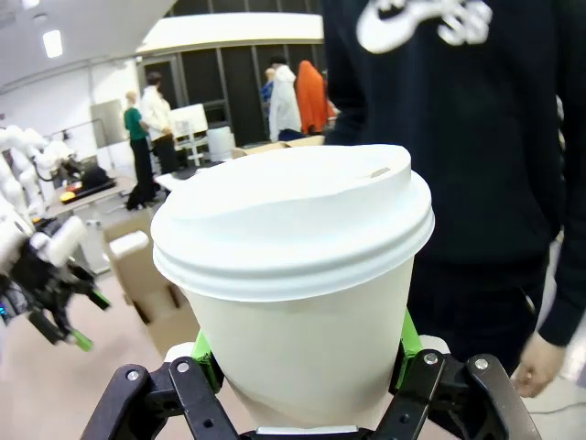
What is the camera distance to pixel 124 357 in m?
0.507

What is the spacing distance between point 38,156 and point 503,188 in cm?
232.0

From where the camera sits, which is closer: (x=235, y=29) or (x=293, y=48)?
(x=235, y=29)

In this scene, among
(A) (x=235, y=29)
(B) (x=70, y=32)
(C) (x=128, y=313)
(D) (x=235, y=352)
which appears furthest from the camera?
(A) (x=235, y=29)

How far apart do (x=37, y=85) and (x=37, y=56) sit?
3.944ft

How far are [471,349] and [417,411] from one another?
42.7 centimetres

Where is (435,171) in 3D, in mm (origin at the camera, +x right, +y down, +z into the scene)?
(153, -60, 336)

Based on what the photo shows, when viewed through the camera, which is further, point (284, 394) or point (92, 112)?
point (92, 112)

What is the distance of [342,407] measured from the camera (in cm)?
10.0

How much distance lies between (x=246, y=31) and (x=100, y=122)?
3387mm

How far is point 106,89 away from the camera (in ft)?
16.587

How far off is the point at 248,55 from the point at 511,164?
705.9cm

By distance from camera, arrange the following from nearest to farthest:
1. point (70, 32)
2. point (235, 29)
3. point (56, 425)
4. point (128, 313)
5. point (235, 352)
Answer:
point (235, 352) < point (56, 425) < point (128, 313) < point (70, 32) < point (235, 29)

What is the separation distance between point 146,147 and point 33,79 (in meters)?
2.901

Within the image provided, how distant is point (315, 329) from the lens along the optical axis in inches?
3.11

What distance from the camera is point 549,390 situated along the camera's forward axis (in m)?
1.048

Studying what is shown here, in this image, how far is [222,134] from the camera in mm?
4322

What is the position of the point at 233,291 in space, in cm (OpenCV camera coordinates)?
(-1.3, 1.4, 7.2)

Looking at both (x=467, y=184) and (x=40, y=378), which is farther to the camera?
(x=40, y=378)

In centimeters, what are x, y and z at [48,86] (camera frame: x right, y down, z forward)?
(-429.5, -247.3, 434.5)

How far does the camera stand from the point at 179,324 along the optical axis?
48.2 centimetres

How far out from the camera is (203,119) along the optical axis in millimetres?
4895

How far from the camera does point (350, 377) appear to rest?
9.2 cm
